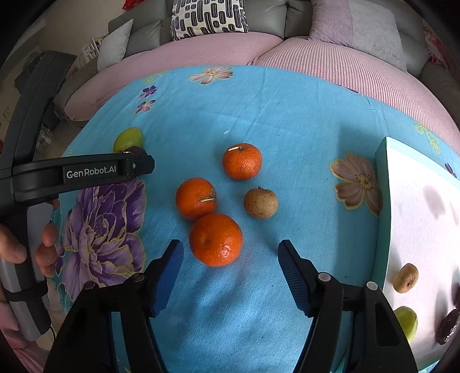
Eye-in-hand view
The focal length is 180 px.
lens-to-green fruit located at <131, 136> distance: 196 millimetres.
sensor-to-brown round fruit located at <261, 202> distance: 128 millimetres.
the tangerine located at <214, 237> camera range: 113 millimetres.
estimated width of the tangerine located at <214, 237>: 38 millimetres.
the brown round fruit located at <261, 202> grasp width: 27 millimetres.
